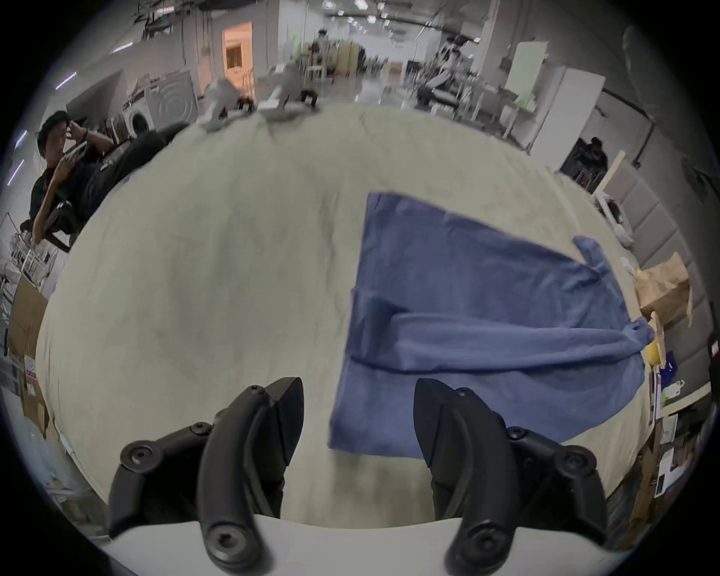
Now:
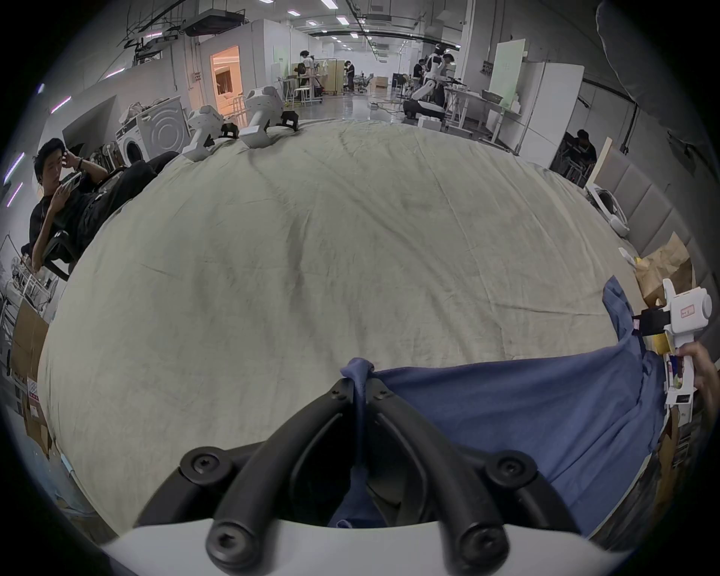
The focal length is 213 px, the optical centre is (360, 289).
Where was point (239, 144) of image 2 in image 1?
[256, 118]
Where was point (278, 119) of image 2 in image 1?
[297, 96]
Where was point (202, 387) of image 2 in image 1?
[227, 359]
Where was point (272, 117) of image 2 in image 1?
[291, 93]
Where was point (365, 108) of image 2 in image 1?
[376, 92]
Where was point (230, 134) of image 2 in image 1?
[245, 107]
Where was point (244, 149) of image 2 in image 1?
[261, 123]
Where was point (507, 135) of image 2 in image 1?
[520, 132]
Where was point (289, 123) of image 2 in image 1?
[308, 100]
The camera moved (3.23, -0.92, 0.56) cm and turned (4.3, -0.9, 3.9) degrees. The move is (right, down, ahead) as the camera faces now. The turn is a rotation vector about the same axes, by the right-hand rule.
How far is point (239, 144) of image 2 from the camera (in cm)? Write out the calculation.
In image 1: (256, 118)
Lens distortion: too large to triangulate
Estimated depth: about 48.2 cm
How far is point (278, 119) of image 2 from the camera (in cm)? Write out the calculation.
In image 1: (297, 96)
Lens distortion: too large to triangulate
Estimated depth: about 49.2 cm
